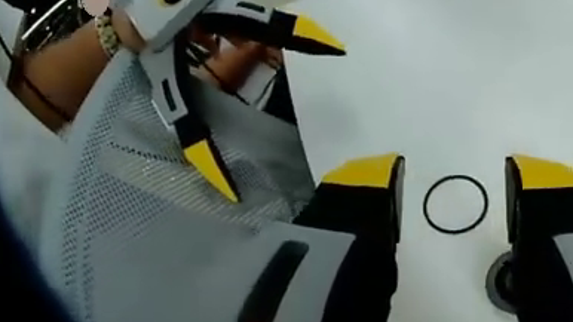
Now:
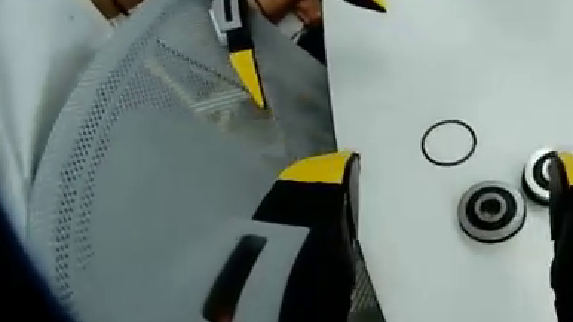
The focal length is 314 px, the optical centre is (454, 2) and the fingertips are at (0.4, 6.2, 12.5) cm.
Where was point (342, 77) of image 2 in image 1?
[317, 137]
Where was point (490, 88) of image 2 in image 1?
[473, 118]
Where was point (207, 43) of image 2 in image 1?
[159, 139]
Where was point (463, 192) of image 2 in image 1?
[489, 264]
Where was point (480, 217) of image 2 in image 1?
[511, 291]
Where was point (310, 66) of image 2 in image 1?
[280, 131]
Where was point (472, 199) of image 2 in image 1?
[502, 271]
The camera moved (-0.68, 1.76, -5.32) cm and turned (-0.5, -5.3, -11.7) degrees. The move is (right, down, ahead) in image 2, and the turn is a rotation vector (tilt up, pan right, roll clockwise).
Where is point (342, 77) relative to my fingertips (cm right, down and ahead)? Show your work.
Match in image 1: (317, 137)
Lens distortion: too large to triangulate
Estimated depth: about 30.9 cm
Right of the camera: about -11.8 cm
Down from the camera: about 7.9 cm
From the fingertips = (right, down, depth) - fingertips = (-11.8, 7.9, 30.9) - (0.4, 6.2, 12.5) = (-12.2, 1.7, 18.4) cm
Would closing now pinch that exact spot? no
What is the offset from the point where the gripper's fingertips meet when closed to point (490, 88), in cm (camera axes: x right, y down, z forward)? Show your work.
Match in image 1: (473, 118)
Lens distortion: too large to triangulate
Estimated depth: about 26.8 cm
Right of the camera: about 3.2 cm
Down from the camera: about 7.5 cm
From the fingertips = (right, down, depth) - fingertips = (3.2, 7.5, 26.8) - (0.4, 6.2, 12.5) = (2.8, 1.3, 14.3) cm
Would closing now pinch that exact spot? no
